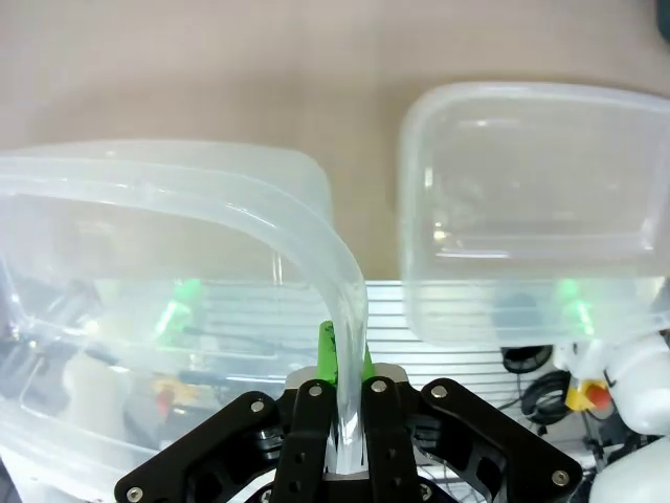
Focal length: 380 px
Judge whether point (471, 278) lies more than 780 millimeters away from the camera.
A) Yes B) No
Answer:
B)
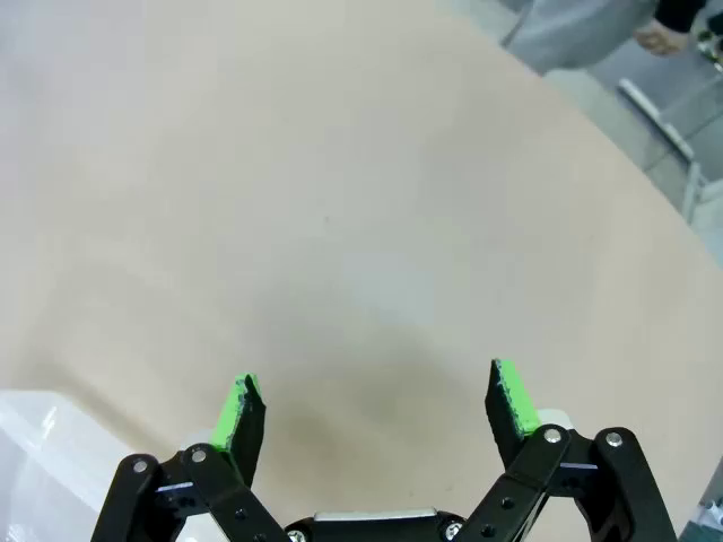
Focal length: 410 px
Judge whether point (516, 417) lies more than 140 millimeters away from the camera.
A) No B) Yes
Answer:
A)
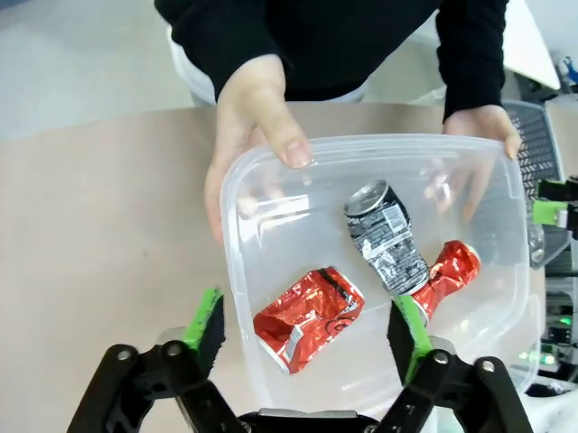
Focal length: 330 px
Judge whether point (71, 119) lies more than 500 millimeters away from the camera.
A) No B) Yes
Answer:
B)
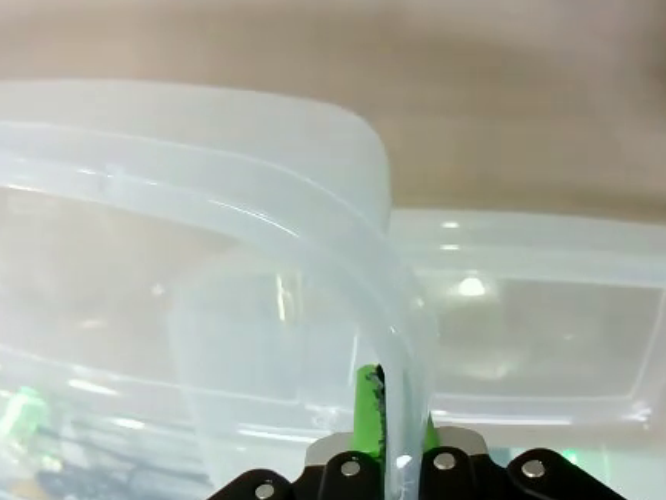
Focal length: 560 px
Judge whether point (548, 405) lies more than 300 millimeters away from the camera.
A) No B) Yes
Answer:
B)
